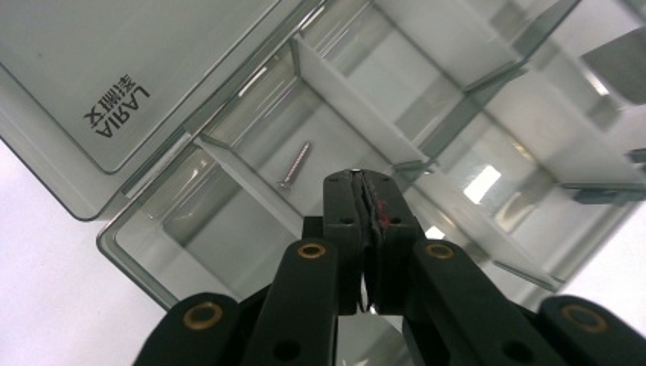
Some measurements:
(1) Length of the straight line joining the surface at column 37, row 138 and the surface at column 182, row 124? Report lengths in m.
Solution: around 0.070 meters
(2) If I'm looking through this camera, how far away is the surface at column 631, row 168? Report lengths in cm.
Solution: around 11.4 centimeters
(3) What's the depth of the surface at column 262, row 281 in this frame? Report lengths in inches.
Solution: around 6.0 inches
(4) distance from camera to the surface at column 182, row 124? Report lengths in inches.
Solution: around 4.8 inches
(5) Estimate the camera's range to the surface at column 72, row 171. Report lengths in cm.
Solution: around 13.2 centimeters
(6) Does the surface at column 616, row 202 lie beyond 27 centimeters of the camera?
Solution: no
